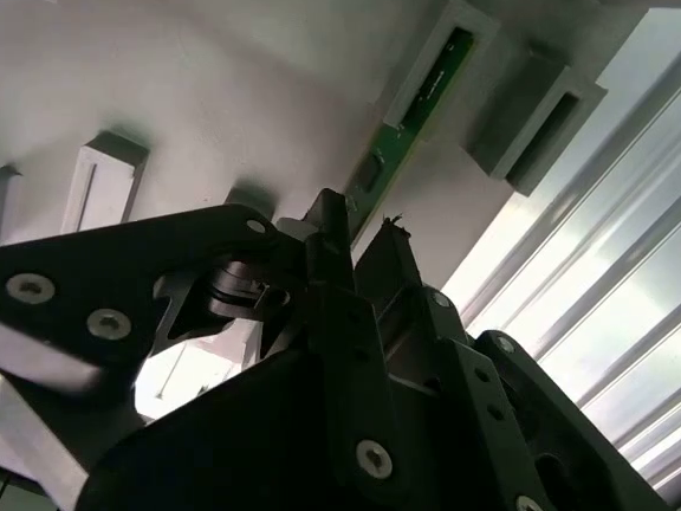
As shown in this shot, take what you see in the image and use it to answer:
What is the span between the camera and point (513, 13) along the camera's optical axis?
13.8 centimetres

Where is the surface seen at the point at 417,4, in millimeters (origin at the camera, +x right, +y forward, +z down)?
(23, 136, -73)

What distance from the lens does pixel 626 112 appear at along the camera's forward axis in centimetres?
16.1

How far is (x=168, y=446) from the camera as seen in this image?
5.9cm

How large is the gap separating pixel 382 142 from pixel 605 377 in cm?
16.4

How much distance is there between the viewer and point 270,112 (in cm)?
15.0

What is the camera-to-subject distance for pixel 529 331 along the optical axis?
0.21 meters

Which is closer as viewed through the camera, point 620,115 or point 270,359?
point 270,359

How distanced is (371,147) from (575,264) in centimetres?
10.0

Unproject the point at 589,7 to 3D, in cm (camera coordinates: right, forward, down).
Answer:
(7.3, 13.8, -7.3)

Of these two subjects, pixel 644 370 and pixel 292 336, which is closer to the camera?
pixel 292 336

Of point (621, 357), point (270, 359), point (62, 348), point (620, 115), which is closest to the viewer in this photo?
point (62, 348)

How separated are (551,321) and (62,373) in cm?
19.4

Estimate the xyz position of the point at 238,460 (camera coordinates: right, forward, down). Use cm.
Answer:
(-1.4, 6.2, 2.8)

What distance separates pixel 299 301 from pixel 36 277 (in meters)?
0.05

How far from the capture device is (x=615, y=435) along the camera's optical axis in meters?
0.24

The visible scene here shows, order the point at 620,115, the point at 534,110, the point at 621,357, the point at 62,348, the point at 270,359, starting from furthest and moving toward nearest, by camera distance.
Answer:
the point at 621,357, the point at 620,115, the point at 534,110, the point at 270,359, the point at 62,348

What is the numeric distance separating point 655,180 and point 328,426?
168 millimetres

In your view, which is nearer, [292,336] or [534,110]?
[292,336]

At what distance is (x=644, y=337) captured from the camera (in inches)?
8.31

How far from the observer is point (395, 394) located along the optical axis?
8.7 cm

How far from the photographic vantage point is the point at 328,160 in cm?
15.9

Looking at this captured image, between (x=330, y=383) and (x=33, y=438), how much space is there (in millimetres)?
42
